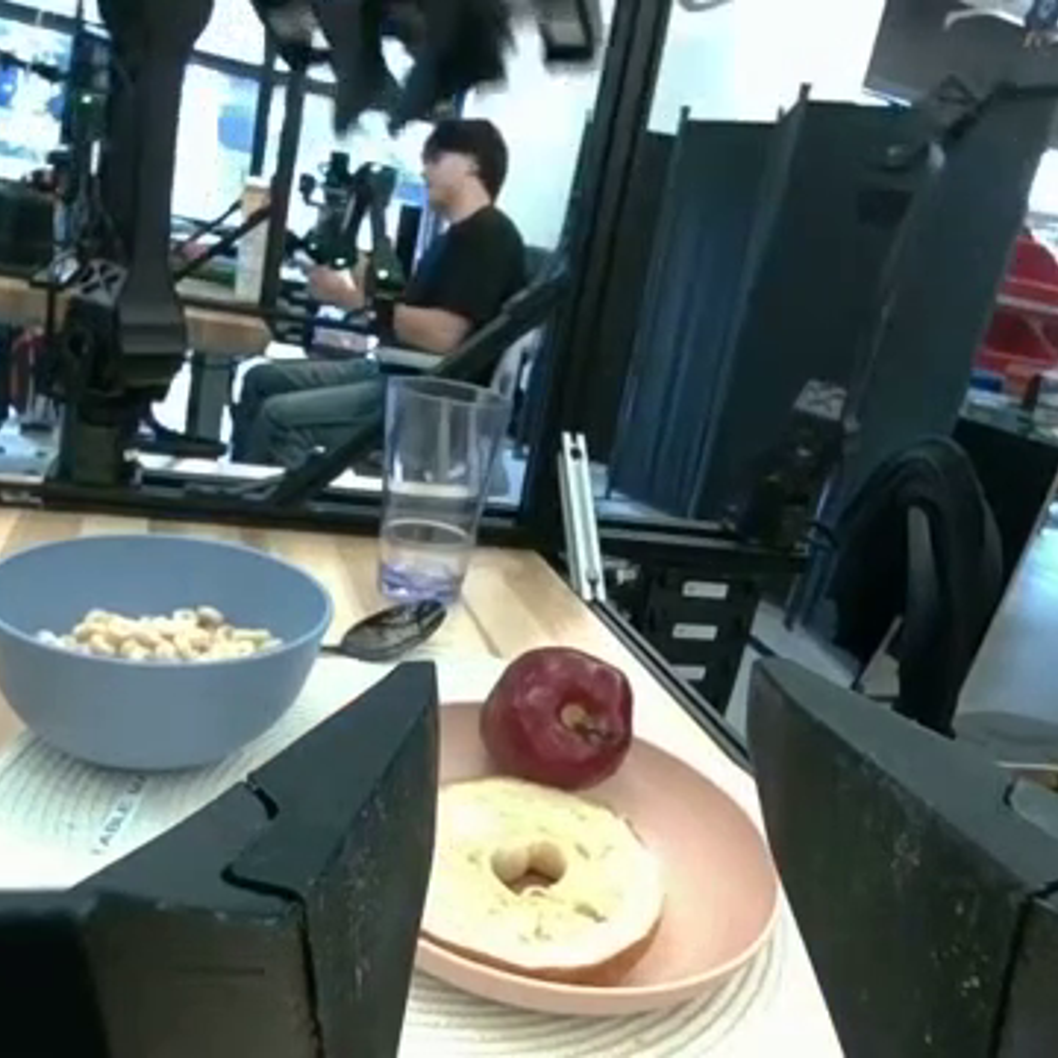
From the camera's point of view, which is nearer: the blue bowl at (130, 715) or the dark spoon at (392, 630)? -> Looks like the blue bowl.
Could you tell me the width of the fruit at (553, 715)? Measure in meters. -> The fruit at (553, 715): about 0.06 m.
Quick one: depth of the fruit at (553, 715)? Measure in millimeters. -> 412 mm, roughly.
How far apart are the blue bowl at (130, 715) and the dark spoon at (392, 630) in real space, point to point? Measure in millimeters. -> Roughly 239 mm.
